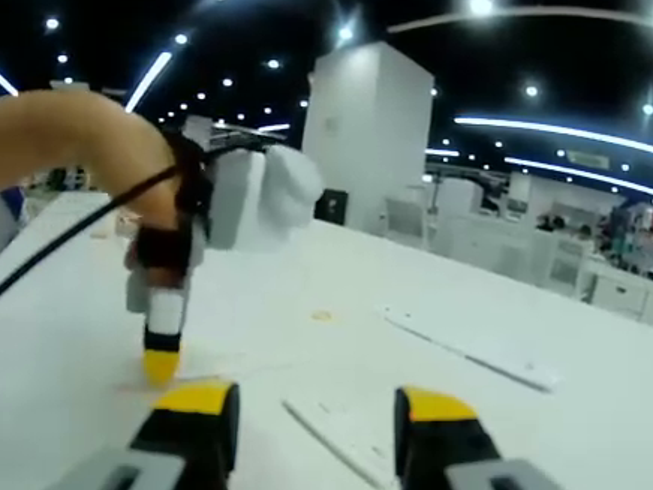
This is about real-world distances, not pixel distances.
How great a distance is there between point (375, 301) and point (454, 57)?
11.605ft

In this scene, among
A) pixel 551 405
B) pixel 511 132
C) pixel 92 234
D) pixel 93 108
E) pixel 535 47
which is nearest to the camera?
pixel 93 108

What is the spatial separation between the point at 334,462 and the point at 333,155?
3.03 meters

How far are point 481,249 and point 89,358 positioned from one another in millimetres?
1151

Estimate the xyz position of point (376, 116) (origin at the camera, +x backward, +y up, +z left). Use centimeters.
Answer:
(-272.7, 118.8, -47.4)

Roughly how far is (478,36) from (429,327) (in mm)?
3254

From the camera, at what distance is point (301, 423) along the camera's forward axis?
211 millimetres

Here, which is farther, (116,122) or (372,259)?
(372,259)

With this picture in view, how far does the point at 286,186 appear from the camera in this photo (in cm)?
18.9

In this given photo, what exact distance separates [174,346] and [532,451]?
0.955 feet

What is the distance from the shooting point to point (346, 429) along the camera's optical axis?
0.683 ft

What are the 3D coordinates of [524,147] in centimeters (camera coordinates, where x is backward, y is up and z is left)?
(-444.6, 163.4, -341.9)

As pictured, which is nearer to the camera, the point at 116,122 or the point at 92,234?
the point at 116,122

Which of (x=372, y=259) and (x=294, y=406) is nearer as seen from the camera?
(x=294, y=406)

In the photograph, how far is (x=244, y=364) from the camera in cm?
27.2

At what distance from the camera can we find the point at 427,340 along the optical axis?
36.7 centimetres

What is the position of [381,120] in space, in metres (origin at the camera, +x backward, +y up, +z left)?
(-2.772, 1.162, -0.523)

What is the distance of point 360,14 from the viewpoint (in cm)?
244.2

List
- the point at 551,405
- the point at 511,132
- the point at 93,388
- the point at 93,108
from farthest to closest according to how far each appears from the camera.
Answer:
the point at 511,132, the point at 551,405, the point at 93,388, the point at 93,108

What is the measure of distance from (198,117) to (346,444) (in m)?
5.70

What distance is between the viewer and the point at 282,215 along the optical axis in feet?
0.64

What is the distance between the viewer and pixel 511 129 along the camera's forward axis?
4.19 metres

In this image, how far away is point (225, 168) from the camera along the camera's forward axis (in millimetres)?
181
